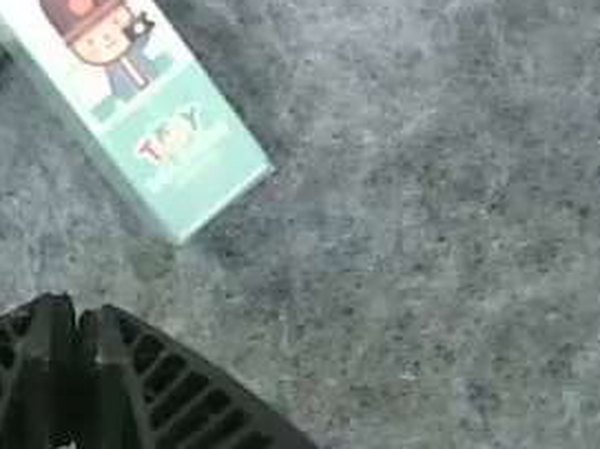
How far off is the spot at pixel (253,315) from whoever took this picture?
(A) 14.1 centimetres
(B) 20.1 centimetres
A
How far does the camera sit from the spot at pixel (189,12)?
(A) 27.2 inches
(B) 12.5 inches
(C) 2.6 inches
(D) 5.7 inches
D
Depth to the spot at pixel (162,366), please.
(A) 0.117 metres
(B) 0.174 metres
A
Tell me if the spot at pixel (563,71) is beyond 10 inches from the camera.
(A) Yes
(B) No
B
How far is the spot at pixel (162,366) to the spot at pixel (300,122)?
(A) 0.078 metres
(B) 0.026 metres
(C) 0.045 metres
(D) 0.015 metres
C
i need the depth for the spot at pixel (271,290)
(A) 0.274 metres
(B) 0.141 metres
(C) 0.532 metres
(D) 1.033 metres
B
